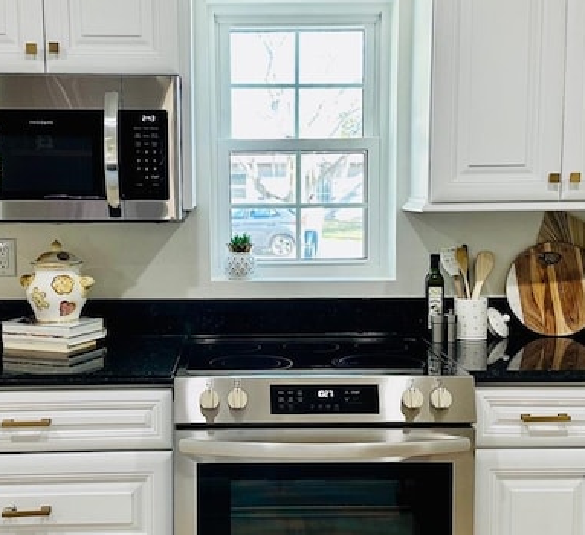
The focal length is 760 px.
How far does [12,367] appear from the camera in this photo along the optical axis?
2200mm

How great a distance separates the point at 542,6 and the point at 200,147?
125cm

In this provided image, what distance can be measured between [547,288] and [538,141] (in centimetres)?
59

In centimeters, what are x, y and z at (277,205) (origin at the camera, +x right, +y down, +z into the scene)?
(-6, -23, 280)

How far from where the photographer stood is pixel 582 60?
2.29 metres

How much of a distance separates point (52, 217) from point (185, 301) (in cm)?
58

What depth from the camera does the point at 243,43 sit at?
2.75m

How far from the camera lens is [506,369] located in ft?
7.05

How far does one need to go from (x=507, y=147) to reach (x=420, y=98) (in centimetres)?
34

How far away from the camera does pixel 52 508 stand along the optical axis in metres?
2.12

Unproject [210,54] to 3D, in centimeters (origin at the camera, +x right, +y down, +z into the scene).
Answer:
(-29, -76, 270)

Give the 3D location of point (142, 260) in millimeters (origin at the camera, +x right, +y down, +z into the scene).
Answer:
(-528, -25, 2708)

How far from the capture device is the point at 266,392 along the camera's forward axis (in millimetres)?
2070

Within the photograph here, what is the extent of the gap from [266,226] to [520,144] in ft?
3.17

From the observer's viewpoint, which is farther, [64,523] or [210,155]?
[210,155]

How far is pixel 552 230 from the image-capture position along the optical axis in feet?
8.80

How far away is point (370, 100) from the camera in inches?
109

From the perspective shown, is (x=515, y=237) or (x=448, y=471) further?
(x=515, y=237)

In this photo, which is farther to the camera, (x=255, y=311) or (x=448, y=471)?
(x=255, y=311)

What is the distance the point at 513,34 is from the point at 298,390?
126 cm

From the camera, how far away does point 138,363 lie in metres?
2.26
